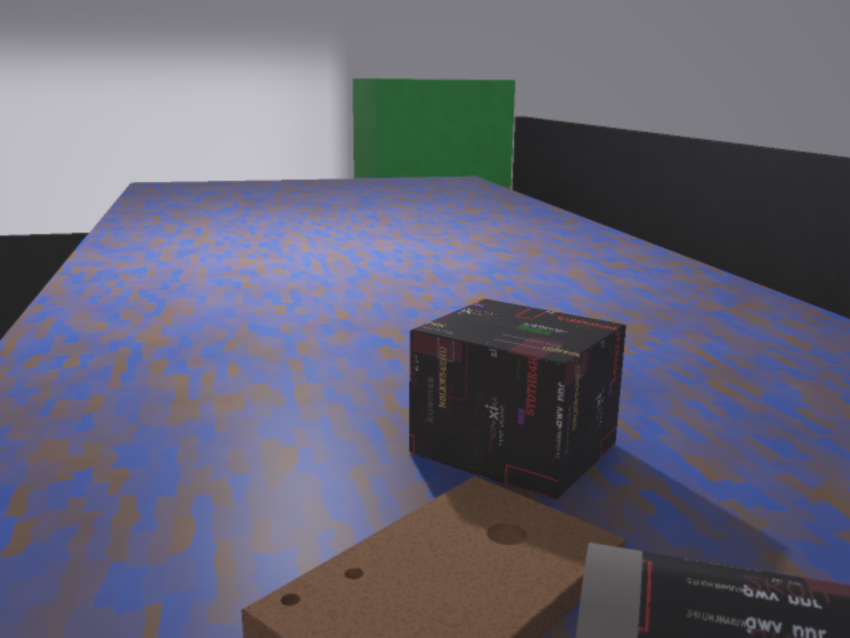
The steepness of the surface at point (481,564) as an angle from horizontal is 0 deg.
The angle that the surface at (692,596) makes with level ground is 14 deg.
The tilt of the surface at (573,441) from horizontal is 90 deg.
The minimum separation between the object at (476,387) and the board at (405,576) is 2 cm.
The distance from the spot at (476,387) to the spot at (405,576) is 11 cm.
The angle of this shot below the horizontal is 17 deg.
